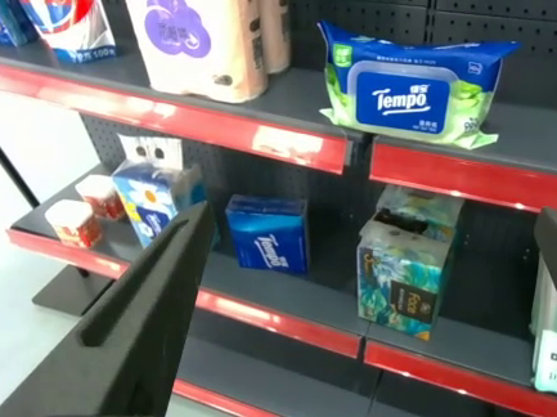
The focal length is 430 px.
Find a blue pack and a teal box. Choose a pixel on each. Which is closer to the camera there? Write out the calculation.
Blue pack: pixel (266, 220), depth ≈ 78.1 cm
Teal box: pixel (401, 258), depth ≈ 62.4 cm
Comparison: 62.4 < 78.1
Answer: teal box
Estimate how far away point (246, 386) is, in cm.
110.7
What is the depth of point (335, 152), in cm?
47.7
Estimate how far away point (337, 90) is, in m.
0.463
